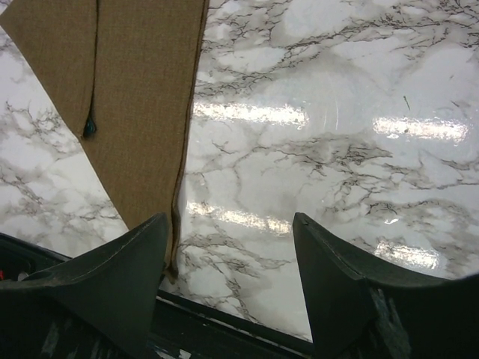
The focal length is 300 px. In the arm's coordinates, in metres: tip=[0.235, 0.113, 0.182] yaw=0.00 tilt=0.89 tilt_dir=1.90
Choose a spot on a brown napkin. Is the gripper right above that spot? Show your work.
Brown napkin: pixel (112, 60)
Spot straight below the gripper: (297, 192)
Gap right in the picture: about -0.236 m
Gap up in the picture: about 0.169 m
Picture right, in the arm's axes = (cos(yaw), sin(yaw)) = (cos(0.00), sin(0.00)) = (1.000, 0.000)
Picture up, in the arm's axes = (-sin(yaw), cos(yaw)) = (0.000, 1.000)
Move = gap right * picture right + gap up * picture up = -0.236 * (1.000, 0.000) + 0.169 * (0.000, 1.000) = (-0.236, 0.169) m
Target = tip + move = (0.235, 0.113) + (-0.236, 0.169) = (-0.001, 0.282) m
Distance to move = sqrt((-0.236)^2 + 0.169^2) = 0.290 m
Lined up (within 0.02 m)? 0.290 >= 0.02, so no
